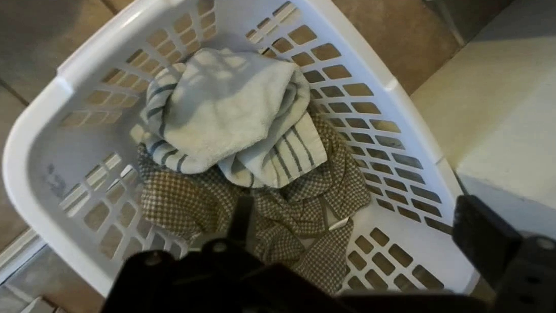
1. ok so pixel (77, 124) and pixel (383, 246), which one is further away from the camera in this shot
pixel (383, 246)
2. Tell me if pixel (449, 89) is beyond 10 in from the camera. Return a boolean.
true
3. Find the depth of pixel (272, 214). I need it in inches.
~25 in
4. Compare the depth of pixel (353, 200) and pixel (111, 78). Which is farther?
pixel (353, 200)
